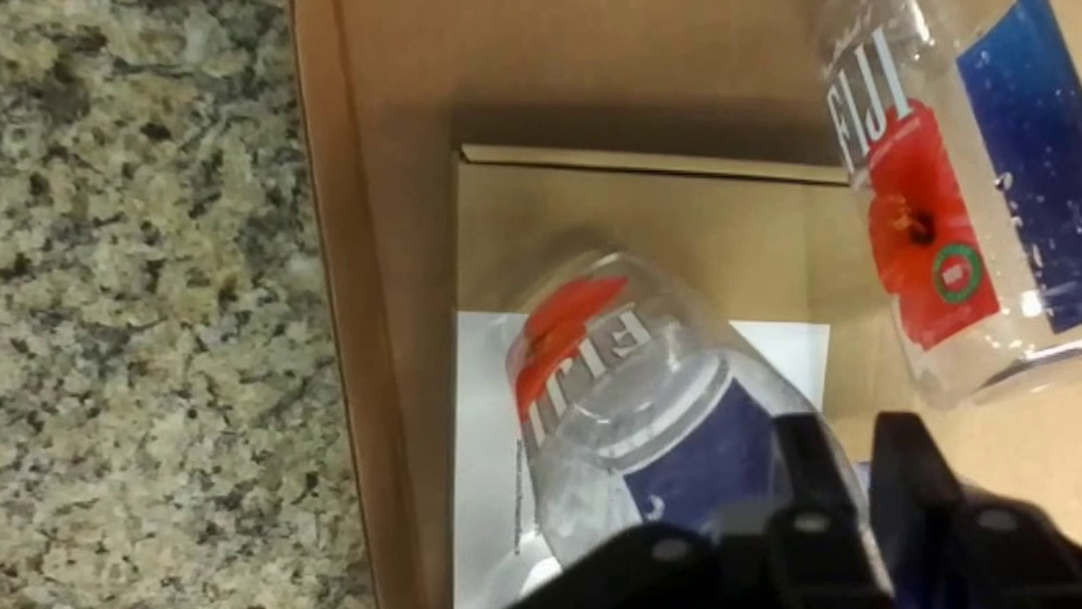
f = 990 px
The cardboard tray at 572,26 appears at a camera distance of 0.33 metres.
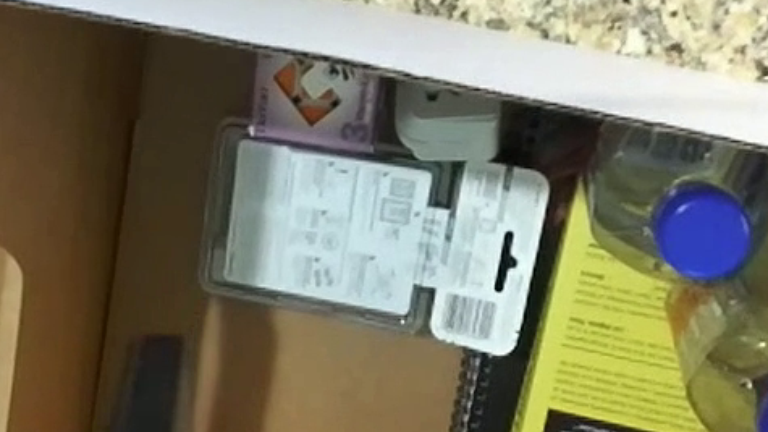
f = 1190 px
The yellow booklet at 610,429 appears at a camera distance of 0.60 metres.
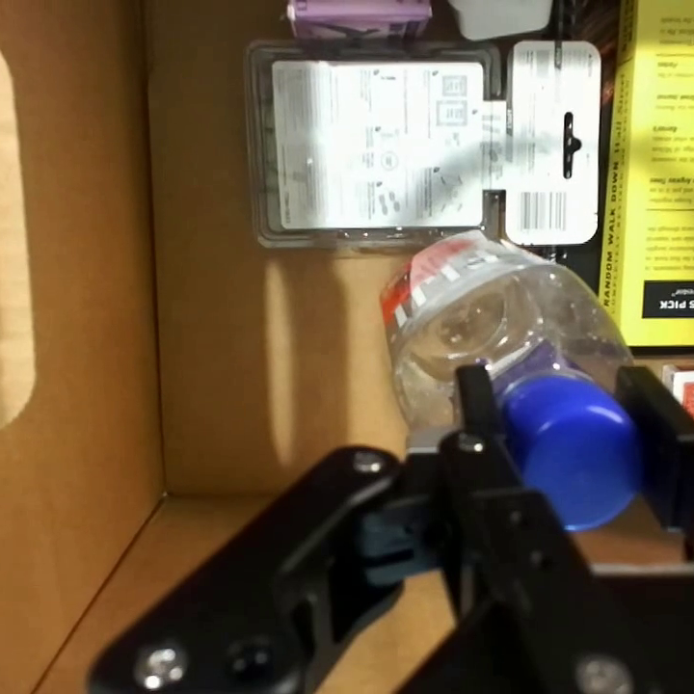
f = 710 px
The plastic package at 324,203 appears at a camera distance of 0.35 metres.
